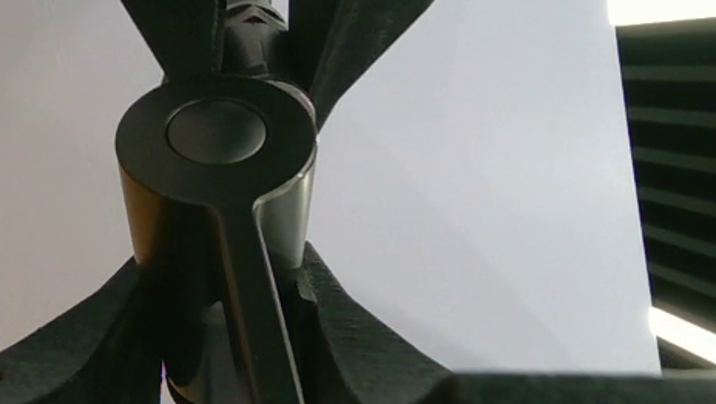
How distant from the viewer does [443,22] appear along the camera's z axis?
787 mm

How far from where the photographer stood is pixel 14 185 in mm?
677

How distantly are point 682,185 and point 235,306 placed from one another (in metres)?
2.68

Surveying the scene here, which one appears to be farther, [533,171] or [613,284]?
[613,284]

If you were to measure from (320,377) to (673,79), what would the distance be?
2.60 metres

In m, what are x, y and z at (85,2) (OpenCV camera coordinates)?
(-0.292, -0.215, 0.668)

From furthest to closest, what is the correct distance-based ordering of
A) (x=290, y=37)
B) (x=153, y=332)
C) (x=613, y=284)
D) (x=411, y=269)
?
(x=613, y=284) → (x=411, y=269) → (x=290, y=37) → (x=153, y=332)

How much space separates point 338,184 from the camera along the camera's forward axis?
78.3 cm

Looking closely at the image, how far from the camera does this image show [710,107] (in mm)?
2306

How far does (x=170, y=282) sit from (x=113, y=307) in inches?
0.40

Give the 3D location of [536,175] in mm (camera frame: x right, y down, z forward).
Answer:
(220, -36, 880)

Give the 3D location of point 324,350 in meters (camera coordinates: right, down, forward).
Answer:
(-0.005, 0.019, 0.087)

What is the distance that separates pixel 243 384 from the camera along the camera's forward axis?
0.279 ft

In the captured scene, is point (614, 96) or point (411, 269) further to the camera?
point (614, 96)

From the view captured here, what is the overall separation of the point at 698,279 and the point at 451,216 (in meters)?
1.99

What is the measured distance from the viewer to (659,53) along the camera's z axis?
242.6cm

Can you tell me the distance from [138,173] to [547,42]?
81.9 centimetres

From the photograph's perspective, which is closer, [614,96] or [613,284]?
[614,96]

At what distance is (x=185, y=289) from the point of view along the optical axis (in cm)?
10.3

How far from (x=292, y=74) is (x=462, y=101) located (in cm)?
66.8

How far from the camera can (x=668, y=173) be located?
101.22 inches

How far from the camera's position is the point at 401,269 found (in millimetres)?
837

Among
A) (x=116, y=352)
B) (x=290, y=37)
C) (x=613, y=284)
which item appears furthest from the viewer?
(x=613, y=284)
